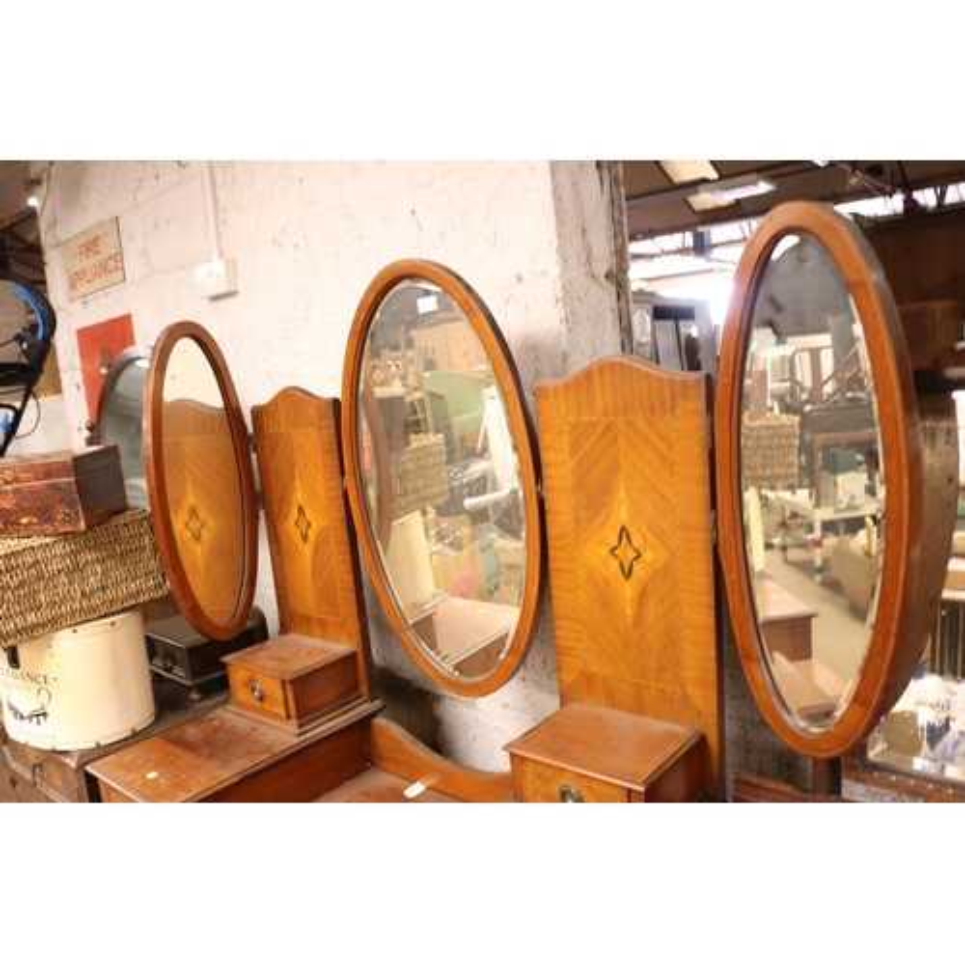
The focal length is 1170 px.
What distance separates pixel (498, 510) from the camera?

1.82 metres

Let me know how far beyond the mahogany oval mirror frame at (896, 469) the wooden storage box at (606, 759) sits along the viewing direction.

0.27 metres

What is the distance between the camera and the oval mirror at (821, 481)?

1.44 metres

how far away is pixel (340, 448) from the camera in this shot

2.05 metres

Measure the straight-line distance from the mahogany oval mirror frame at (896, 469) to the wooden storage box at (606, 759).

0.56 metres

What's the range from the camera to pixel (547, 263)?

1.82 metres

